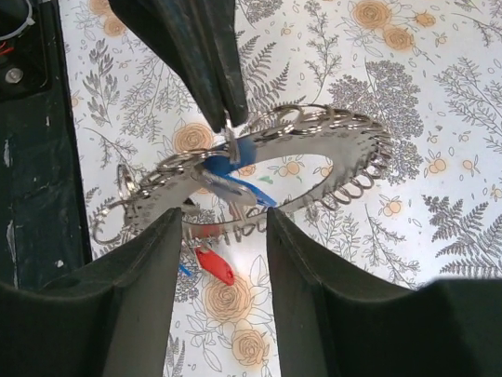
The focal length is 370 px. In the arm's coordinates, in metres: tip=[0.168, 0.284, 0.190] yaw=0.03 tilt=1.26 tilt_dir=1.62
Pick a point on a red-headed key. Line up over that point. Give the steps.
Red-headed key: at (212, 262)
Going straight down, the gripper lands at: (240, 270)
Gap right in the picture ≈ -0.023 m
Gap up in the picture ≈ 0.006 m
Picture right, in the arm's axes = (cos(yaw), sin(yaw)) = (cos(0.03), sin(0.03)) = (1.000, 0.030)
Picture up, in the arm's axes = (-sin(yaw), cos(yaw)) = (-0.030, 1.000)
Move = gap right × picture right + gap up × picture up = -0.023 × (1.000, 0.030) + 0.006 × (-0.030, 1.000) = (-0.023, 0.005) m
Goal = tip + move = (0.168, 0.284) + (-0.023, 0.005) = (0.145, 0.289) m
Length of the move = √((-0.023)² + 0.005²) = 0.024 m
Lined up before the move (within 0.02 m)? 0.024 ≥ 0.02, so no
